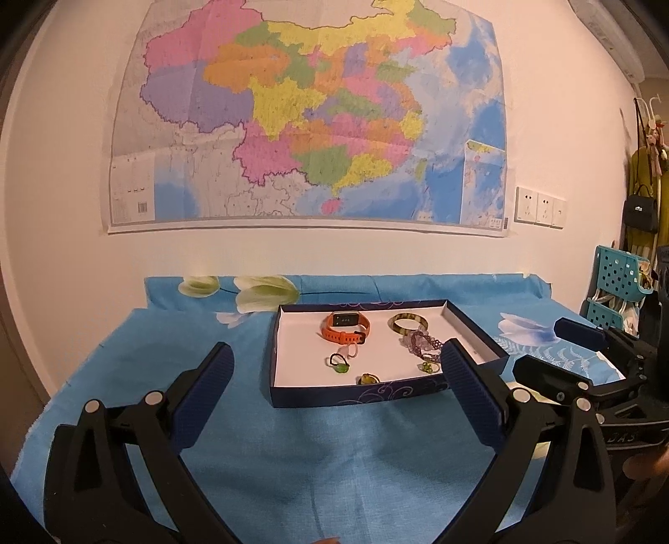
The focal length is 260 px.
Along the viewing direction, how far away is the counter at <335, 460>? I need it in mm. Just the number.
177
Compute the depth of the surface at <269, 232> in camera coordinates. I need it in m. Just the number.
0.458
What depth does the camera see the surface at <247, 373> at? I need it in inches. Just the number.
10.9
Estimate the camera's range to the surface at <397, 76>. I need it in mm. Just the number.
390
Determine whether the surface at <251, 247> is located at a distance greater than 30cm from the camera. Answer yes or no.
yes
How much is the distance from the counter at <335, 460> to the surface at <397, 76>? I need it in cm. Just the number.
59.5
